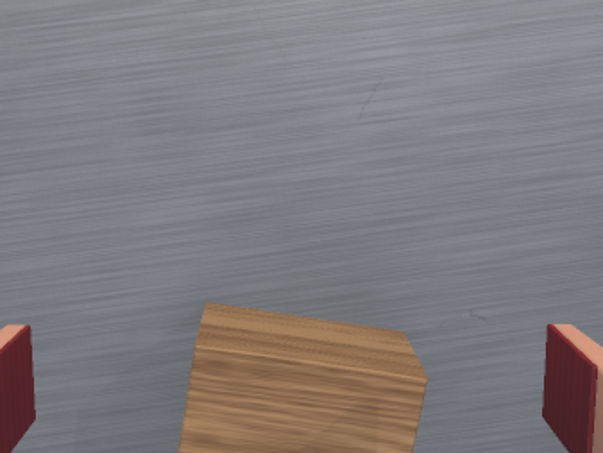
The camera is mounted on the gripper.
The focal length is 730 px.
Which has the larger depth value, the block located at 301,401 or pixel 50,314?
Pixel 50,314
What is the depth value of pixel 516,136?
Around 21 centimeters
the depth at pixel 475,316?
Around 22 centimeters
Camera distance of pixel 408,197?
Around 21 centimeters
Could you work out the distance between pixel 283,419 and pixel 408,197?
Around 7 centimeters
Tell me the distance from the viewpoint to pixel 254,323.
Around 20 centimeters
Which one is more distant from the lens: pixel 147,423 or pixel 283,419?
Pixel 147,423
